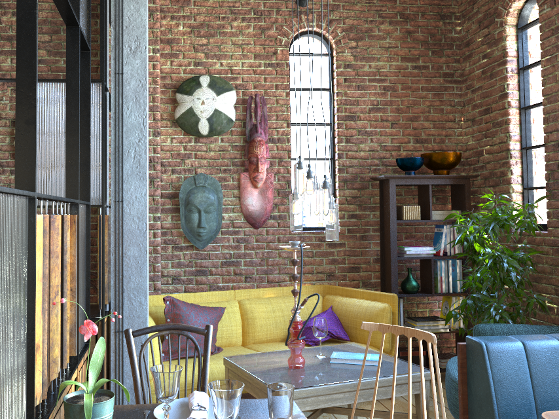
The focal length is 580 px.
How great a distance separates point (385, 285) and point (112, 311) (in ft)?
8.41

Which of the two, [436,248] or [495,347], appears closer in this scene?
[495,347]

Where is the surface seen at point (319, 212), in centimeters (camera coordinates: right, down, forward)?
(23, 2, 336)

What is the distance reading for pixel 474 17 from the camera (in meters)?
5.04

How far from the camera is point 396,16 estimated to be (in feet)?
17.0

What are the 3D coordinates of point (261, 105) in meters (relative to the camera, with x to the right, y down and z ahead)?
(-0.16, -0.89, 4.94)

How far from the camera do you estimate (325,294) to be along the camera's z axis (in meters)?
4.99

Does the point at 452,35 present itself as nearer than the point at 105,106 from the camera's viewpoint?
No

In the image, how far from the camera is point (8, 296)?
1.19 meters

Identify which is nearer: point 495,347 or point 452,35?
point 495,347

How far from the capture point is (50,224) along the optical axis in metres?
1.70

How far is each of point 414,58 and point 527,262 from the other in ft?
6.92

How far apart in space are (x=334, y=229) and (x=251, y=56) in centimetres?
213

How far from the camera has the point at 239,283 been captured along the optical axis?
4.89 metres

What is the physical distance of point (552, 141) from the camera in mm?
4132

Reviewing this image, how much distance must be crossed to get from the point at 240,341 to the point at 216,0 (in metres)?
2.85

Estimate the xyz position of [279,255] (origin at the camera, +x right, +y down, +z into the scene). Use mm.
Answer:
(1, 385, 4950)

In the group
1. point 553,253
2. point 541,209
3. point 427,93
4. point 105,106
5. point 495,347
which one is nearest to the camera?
point 495,347

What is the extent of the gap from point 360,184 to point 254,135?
3.42 ft

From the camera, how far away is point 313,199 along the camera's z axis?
3283mm

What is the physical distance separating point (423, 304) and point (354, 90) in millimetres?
1960

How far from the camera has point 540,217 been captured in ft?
13.4

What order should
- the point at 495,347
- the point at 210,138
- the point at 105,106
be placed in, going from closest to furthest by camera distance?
the point at 495,347 < the point at 105,106 < the point at 210,138
